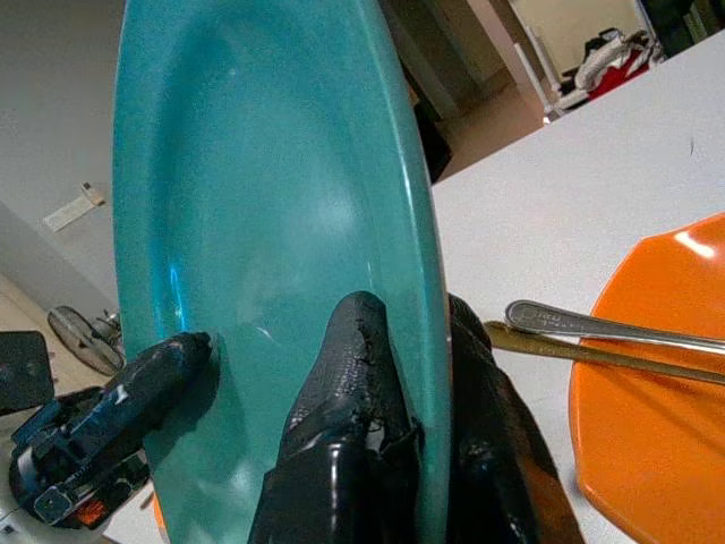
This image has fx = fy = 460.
Is it the case that the spot at (668, 261) lies farther from the camera than the spot at (299, 37)?
yes
Estimate how far from the lens the spot at (446, 457) is. No need to be exact. Spell it out.
sixty millimetres
Can you estimate how far the spot at (129, 441) is from the spot at (221, 164)? No need to be exact. Spell it out.
one hundred twenty-three millimetres
